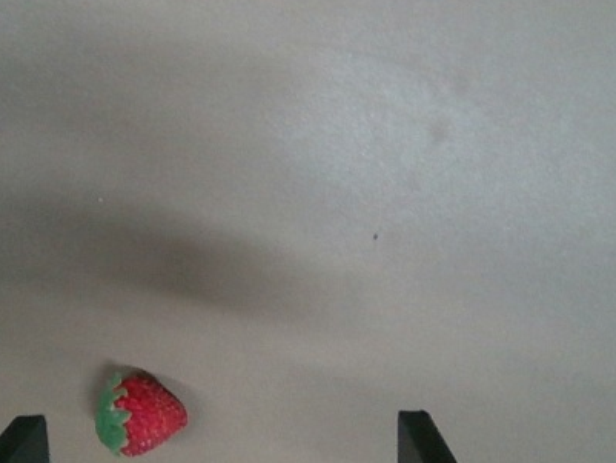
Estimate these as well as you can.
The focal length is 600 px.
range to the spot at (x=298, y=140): 236 mm
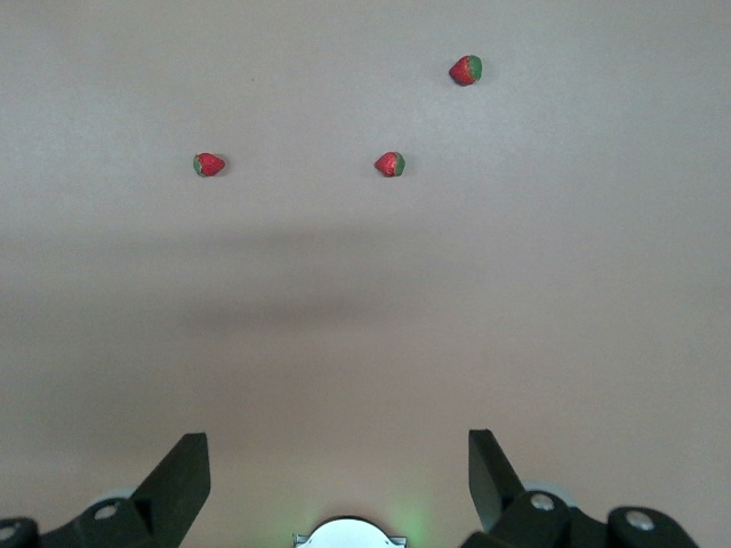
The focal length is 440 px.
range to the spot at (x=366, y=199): 594 mm
